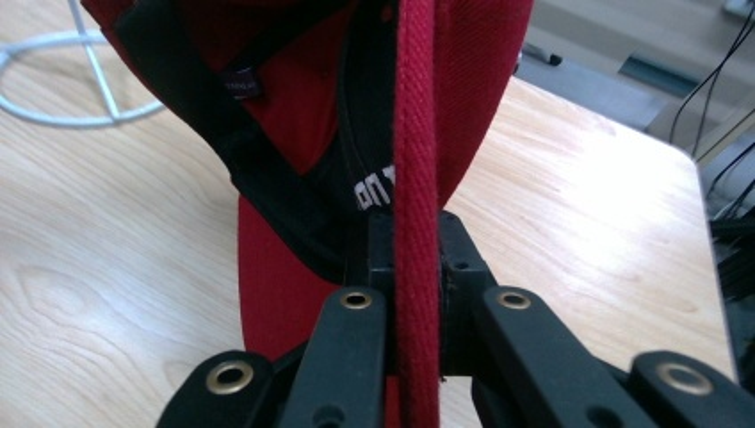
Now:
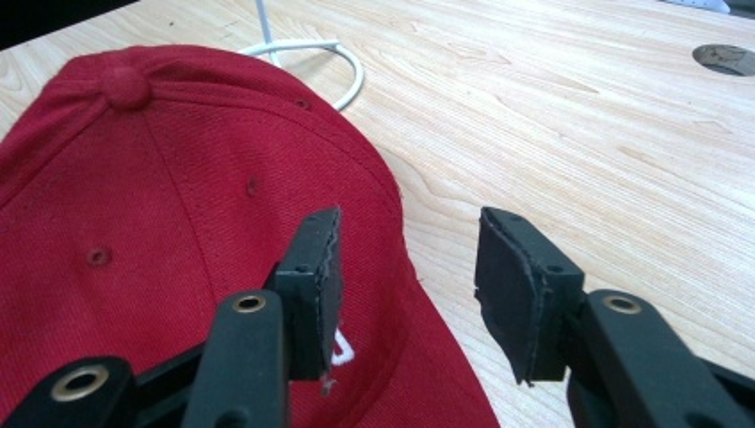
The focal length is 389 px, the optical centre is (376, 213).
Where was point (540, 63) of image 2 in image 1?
hidden
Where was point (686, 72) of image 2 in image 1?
hidden
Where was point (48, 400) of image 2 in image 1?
on the gripper
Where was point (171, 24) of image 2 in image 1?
out of view
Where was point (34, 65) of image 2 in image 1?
out of view
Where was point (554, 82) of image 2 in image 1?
hidden
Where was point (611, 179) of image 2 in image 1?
hidden
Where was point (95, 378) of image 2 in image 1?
on the gripper
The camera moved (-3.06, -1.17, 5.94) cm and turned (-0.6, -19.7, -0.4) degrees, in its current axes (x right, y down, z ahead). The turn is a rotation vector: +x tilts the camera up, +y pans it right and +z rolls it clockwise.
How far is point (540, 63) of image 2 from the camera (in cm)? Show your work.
In image 1: hidden, so can't triangulate
Estimated depth ≈ 31.7 cm
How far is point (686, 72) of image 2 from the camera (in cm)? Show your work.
In image 1: hidden, so can't triangulate
Estimated depth ≈ 29.8 cm
